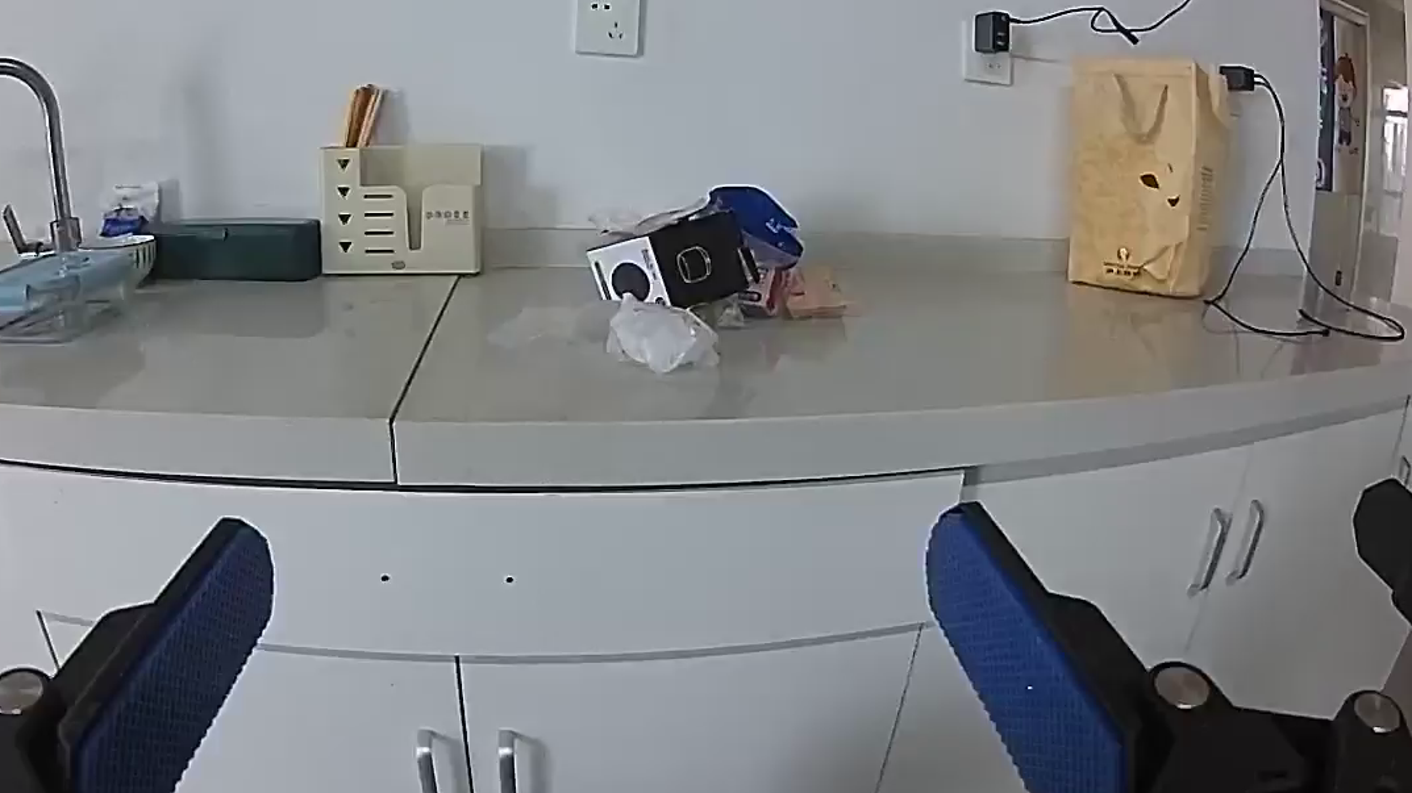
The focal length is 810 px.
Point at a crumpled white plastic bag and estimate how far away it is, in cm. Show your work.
Position in the image: (662, 336)
Edge pixels: (608, 326), (717, 354)
Size in the image = sqrt((717 - 608)^2 + (354 - 326)^2) = 113 px
True size: about 9.2 cm
Depth = focal length * true size / size in the image = 810 * 9.2 / 113 = 65.9 cm
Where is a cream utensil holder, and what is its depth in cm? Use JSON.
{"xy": [402, 211], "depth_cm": 100.4}
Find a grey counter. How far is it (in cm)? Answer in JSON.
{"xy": [932, 379], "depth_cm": 63.5}
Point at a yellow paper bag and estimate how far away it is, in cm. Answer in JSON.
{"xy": [1149, 175], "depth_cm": 95.7}
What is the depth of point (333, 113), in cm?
105.8
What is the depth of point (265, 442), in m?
0.524
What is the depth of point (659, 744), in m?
0.636
